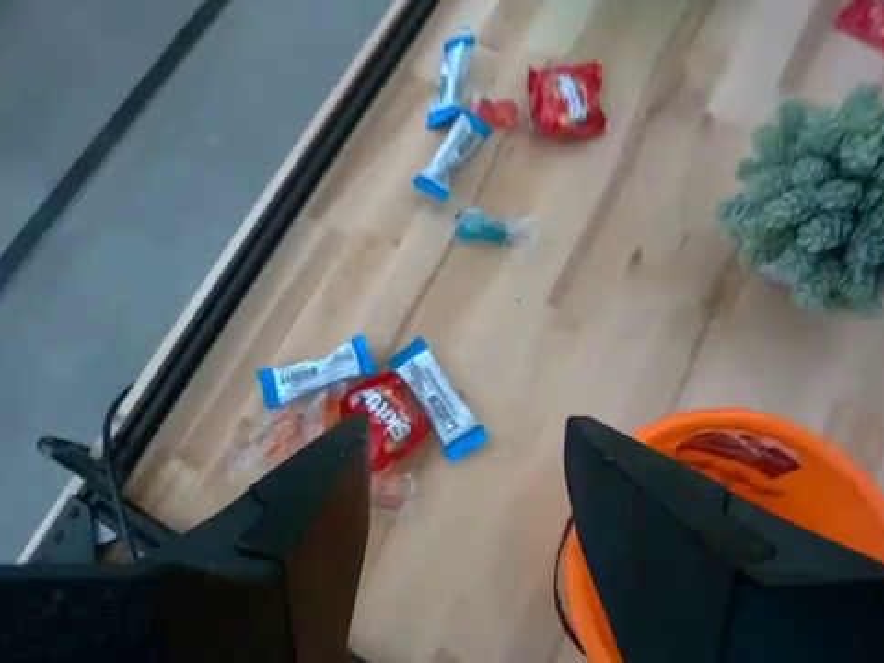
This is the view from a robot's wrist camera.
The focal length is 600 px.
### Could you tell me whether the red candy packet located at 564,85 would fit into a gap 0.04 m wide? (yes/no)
no

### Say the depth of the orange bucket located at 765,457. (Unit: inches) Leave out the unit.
13.2

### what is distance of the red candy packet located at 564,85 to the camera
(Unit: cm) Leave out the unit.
52.1

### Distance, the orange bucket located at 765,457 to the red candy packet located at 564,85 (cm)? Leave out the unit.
35.0

